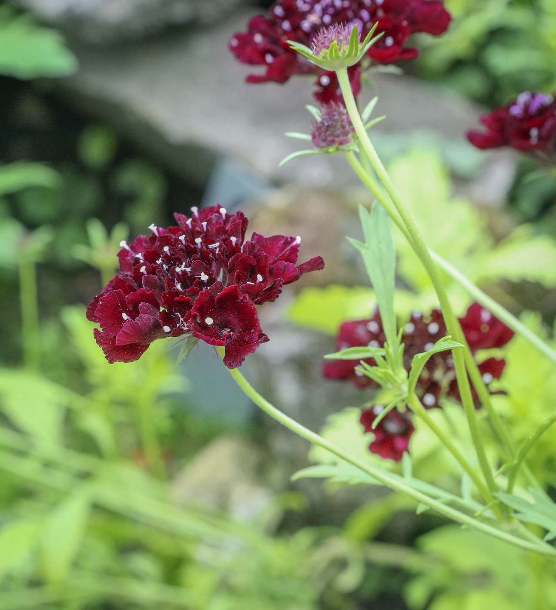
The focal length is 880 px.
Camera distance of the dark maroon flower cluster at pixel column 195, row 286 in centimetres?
18.9

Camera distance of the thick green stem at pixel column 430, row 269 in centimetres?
18.1

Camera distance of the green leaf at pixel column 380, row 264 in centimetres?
20.9

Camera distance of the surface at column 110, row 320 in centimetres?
19.0

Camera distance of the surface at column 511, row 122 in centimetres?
24.2

